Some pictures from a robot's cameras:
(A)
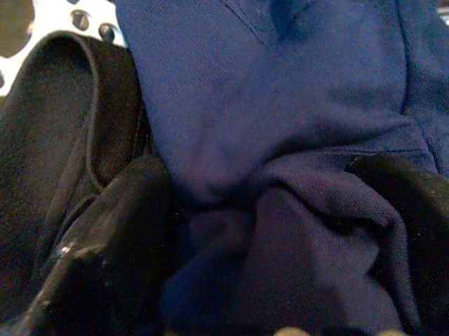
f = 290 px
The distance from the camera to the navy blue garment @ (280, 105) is 9.2 centimeters.
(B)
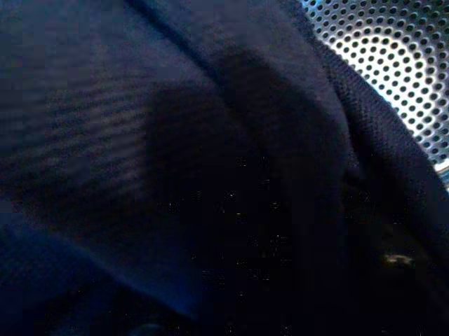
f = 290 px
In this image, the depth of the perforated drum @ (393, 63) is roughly 39.9 centimeters.
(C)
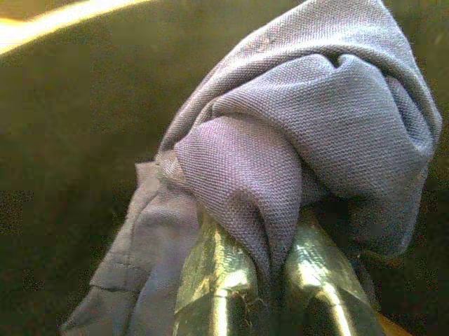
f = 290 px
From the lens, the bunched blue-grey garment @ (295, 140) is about 6.7 centimeters away.
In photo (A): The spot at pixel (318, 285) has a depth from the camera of 7.0 centimeters.
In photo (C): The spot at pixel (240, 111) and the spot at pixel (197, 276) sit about 4.2 centimeters from each other.
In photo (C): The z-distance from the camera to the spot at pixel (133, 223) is 13.4 centimeters.
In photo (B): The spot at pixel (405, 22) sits 39.1 centimeters from the camera.
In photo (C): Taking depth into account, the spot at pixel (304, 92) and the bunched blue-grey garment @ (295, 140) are 1.1 centimeters apart.
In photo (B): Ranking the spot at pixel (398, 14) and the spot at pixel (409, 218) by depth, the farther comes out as the spot at pixel (398, 14).
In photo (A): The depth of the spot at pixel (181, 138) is 8.9 centimeters.
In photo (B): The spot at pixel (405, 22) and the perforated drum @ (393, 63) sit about 5.6 centimeters from each other.
